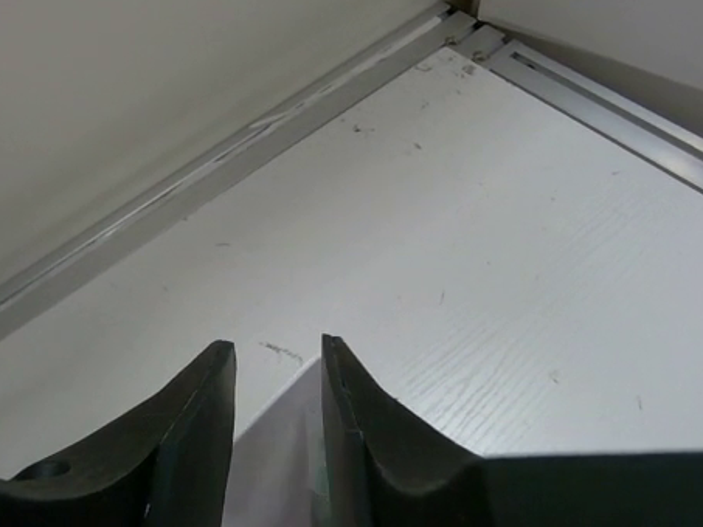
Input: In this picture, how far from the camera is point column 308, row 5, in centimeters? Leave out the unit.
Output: 41.4
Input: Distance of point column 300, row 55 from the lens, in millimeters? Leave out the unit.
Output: 442
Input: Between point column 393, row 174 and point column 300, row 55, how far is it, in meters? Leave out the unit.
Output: 0.115
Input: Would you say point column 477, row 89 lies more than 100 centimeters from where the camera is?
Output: Nope.
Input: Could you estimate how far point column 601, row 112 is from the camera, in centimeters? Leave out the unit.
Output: 45.4
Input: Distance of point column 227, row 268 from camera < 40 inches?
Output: Yep.
